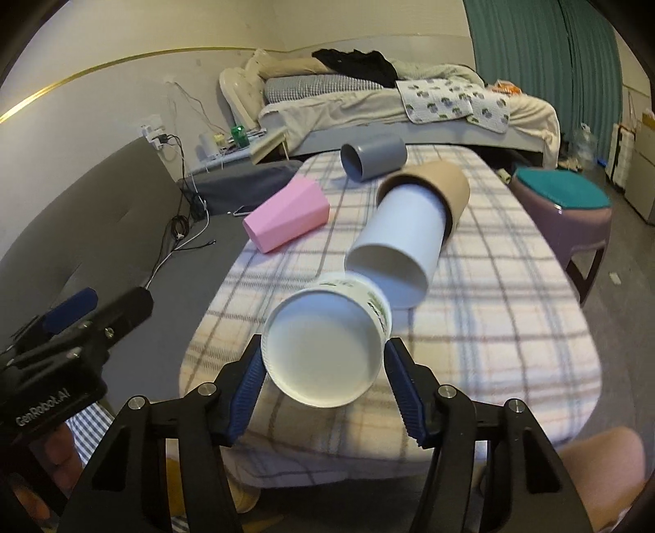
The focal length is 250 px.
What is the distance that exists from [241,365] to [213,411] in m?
0.025

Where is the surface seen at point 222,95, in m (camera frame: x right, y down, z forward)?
(-0.663, -1.149, 1.210)

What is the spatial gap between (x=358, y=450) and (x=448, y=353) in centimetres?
9.6

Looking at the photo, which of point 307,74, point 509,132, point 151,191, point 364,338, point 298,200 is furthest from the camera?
point 307,74

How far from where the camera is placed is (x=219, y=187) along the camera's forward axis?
2.835 ft

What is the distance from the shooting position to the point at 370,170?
37.5cm

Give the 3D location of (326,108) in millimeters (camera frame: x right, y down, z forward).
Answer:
(1, -971, 1241)

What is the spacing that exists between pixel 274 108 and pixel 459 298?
63.23 inches

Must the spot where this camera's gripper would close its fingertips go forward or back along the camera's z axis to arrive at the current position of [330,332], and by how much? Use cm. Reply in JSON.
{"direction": "back", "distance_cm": 2.6}

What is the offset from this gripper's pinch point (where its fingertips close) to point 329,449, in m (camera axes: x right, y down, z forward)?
(0.001, 0.079, 0.010)

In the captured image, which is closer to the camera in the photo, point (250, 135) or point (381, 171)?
point (381, 171)

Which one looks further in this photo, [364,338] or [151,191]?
[151,191]

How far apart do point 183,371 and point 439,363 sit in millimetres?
226

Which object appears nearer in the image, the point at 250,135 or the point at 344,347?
the point at 344,347

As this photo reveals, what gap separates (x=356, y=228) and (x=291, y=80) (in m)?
1.663

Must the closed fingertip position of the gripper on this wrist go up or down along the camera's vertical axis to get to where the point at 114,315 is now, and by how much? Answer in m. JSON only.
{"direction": "up", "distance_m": 0.018}

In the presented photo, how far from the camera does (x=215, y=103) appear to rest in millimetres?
1162

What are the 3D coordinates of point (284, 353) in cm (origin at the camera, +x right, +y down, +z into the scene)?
(-1.8, 3.3, 10.3)

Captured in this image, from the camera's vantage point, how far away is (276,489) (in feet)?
0.684

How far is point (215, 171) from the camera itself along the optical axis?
90.6cm

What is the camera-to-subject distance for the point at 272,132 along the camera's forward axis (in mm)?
1214

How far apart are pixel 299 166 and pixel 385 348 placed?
79.5 centimetres

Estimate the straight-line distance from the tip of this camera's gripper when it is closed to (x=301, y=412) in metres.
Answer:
0.071

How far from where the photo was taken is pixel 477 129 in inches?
42.74

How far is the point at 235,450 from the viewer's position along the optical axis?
19.1 centimetres

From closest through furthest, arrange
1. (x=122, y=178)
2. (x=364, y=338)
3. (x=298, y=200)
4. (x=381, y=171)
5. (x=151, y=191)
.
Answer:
(x=364, y=338) → (x=298, y=200) → (x=381, y=171) → (x=122, y=178) → (x=151, y=191)

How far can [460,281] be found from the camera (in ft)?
0.704
